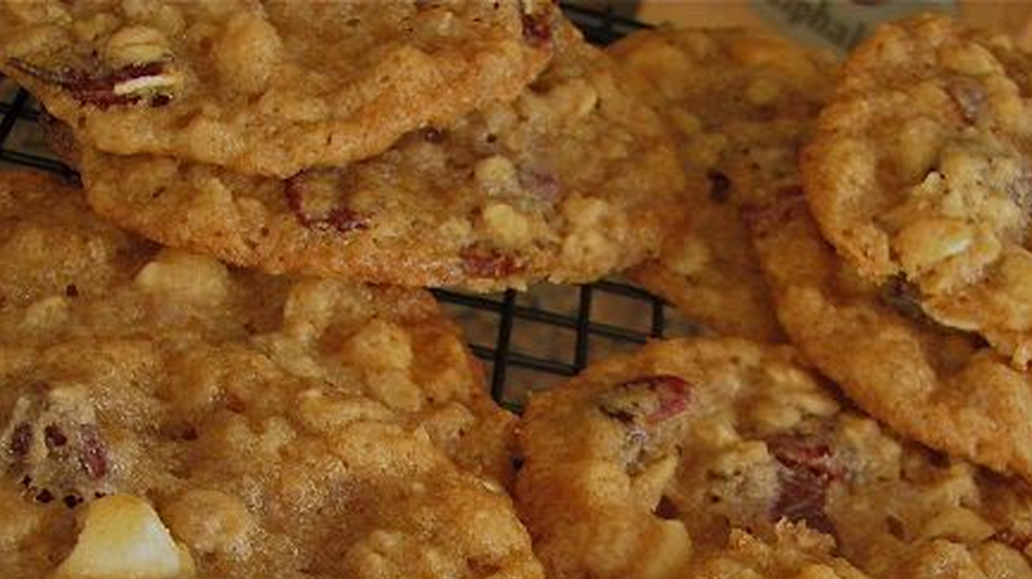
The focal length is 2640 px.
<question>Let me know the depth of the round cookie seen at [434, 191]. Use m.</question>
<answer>0.300</answer>
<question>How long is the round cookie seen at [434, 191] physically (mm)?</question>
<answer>66</answer>
